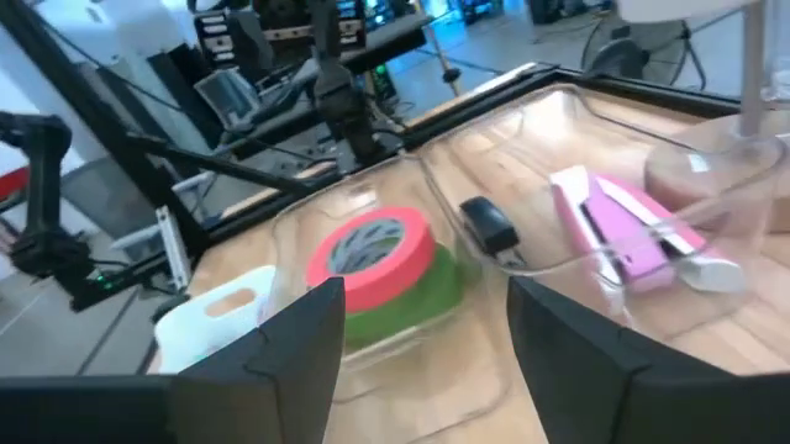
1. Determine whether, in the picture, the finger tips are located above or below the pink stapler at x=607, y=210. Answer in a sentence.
In the picture, the finger tips are below the pink stapler at x=607, y=210.
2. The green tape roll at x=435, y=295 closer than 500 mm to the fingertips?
yep
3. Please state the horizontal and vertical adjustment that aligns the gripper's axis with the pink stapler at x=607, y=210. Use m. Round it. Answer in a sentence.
Aligning the claw with the pink stapler at x=607, y=210 in gripper coordinates takes 0.17 m to the right and 0.05 m down.
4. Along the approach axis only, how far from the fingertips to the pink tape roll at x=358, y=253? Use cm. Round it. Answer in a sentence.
The pink tape roll at x=358, y=253 lies ahead of the gripper tips, along the gripper axis, by 26 cm.
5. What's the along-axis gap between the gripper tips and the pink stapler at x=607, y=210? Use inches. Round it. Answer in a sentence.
Along the tool axis, the pink stapler at x=607, y=210 sits beyond the tool tip by 9 in.
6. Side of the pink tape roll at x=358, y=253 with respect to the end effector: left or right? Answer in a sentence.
Measured against the claw, the pink tape roll at x=358, y=253 lies left.
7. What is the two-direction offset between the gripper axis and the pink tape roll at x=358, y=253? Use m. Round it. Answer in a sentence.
Aligning the claw with the pink tape roll at x=358, y=253 in the gripper frame takes 0.04 m to the left and 0.11 m down.
